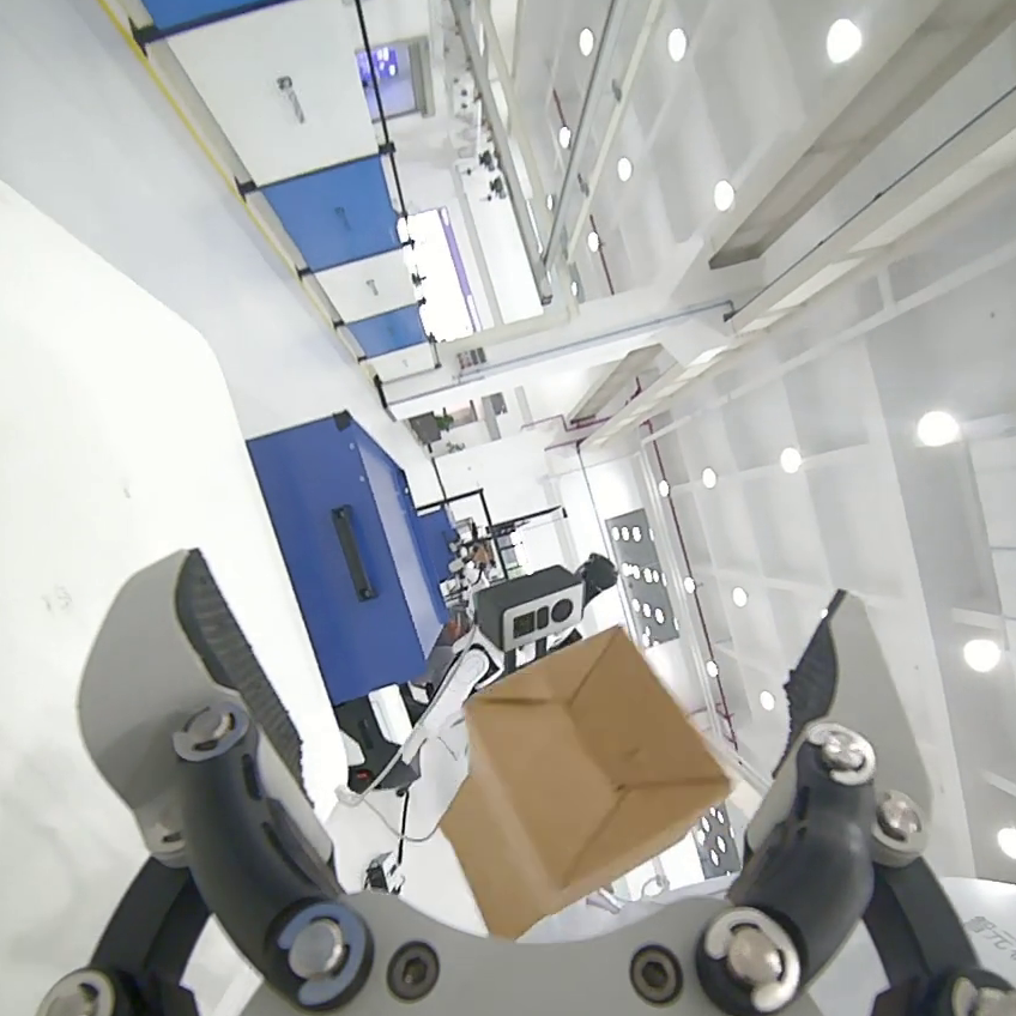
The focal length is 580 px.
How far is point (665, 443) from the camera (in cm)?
725.0
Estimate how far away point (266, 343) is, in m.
3.360
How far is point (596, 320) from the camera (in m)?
5.575
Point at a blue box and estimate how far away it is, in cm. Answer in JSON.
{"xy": [340, 505], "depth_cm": 81.6}
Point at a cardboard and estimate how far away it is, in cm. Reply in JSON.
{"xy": [591, 768], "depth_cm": 23.7}
